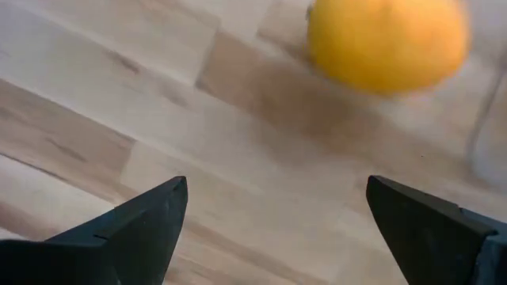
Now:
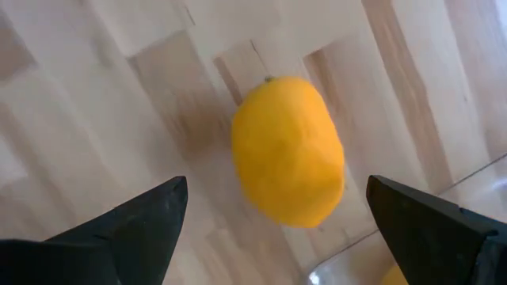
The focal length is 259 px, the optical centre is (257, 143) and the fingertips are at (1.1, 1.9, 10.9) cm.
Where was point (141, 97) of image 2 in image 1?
[223, 108]
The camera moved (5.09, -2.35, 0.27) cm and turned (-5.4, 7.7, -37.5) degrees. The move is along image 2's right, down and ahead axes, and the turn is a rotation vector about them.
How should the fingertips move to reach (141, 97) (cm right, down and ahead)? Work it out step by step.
In image 1: (223, 108)
Lens distortion: small
Corrected for the turn = (223, 108) rotated by (5.4, -7.7, 37.5) degrees = (226, 58)
Parallax in x = 226 − 141 = 85 px
Pixels from centre = 226 − 257 = -31 px
Depth = (focal length × move right − pixels from centre × move ahead) / parallax = (259 × 5.09 − (-31) × 0.27) / 85 = (1318.31 − (-8.37)) / 85 = 1326.68 / 85 = 15.6 cm
Right of the camera = (x − centre x) × depth / focal length = (141 − 257) × 15.6 / 259 = -7.0 cm
Down from the camera = (y − centre y) × depth / focal length = (97 − 143) × 15.6 / 259 = -2.8 cm
From the fingertips = (right, down, depth) − fingertips = (-7.0, -2.8, 15.6) − (1.1, 1.9, 10.9) = (-8.1, -4.7, 4.7) cm
If I closed now, would that point be between the fingertips? no
